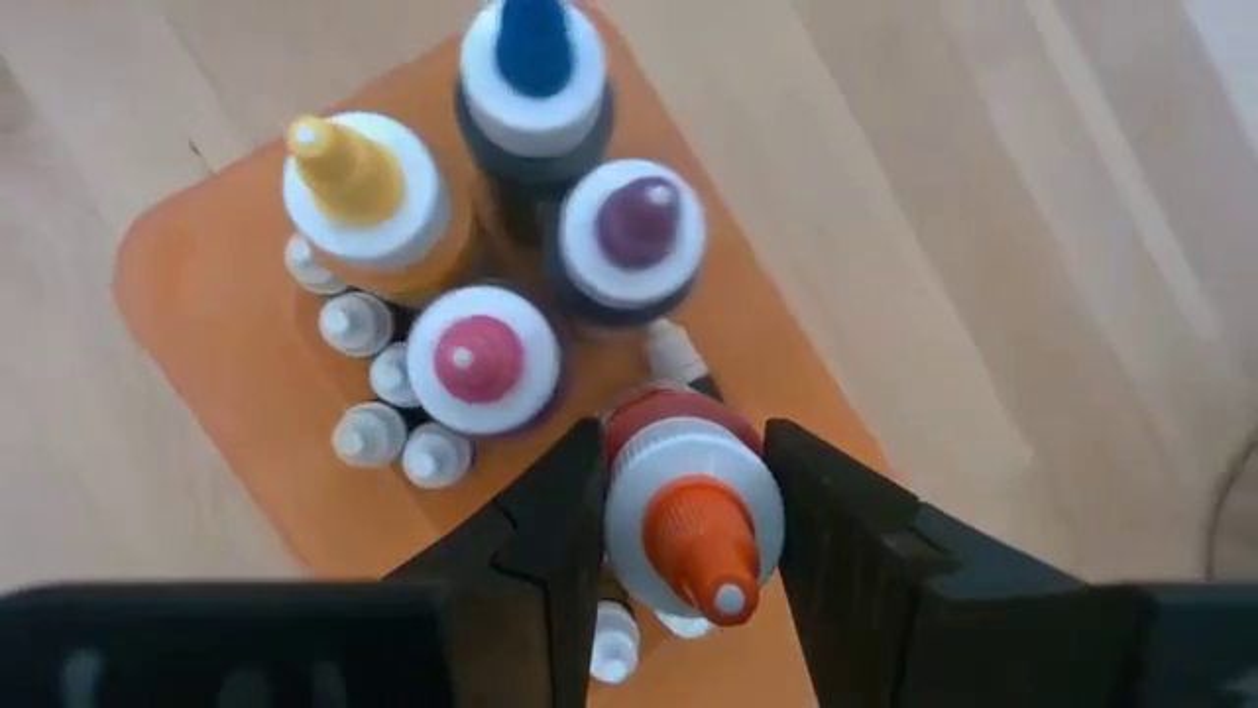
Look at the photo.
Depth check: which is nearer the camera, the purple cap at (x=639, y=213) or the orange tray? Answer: the purple cap
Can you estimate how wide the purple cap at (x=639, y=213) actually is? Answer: approximately 15 mm
